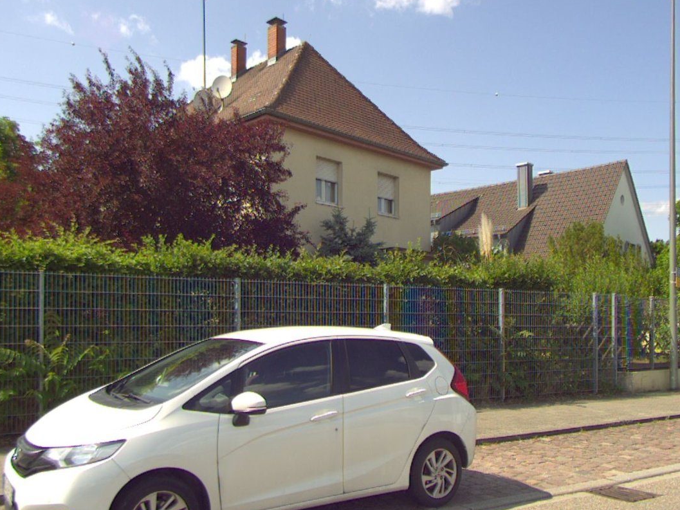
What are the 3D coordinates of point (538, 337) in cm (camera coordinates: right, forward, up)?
(394, 1272, -160)

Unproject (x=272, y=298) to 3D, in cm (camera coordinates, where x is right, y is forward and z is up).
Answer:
(-109, 1014, -68)

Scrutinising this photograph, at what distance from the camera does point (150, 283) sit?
8.61m

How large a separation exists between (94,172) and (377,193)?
1211 centimetres

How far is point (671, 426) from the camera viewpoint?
9024 millimetres

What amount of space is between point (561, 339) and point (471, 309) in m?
2.82

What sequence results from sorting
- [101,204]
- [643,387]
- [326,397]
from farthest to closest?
[101,204], [643,387], [326,397]

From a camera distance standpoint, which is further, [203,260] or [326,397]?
[203,260]

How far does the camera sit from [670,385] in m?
13.2

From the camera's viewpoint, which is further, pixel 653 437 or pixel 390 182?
pixel 390 182

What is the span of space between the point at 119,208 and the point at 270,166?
3422 millimetres

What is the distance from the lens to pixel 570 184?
35531mm

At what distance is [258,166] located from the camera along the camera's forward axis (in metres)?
14.3

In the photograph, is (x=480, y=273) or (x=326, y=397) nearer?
(x=326, y=397)

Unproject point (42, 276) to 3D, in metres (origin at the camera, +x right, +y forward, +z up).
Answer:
(-3.74, 7.83, -0.25)

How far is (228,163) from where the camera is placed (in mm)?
13364

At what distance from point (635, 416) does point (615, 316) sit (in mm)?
4077

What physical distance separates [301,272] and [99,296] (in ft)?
9.95

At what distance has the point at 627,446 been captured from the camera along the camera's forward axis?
7.81m

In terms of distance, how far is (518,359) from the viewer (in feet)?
37.9

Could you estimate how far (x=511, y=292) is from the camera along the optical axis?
12.3 m

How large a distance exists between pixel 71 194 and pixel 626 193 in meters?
31.6

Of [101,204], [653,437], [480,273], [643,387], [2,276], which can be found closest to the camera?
[2,276]
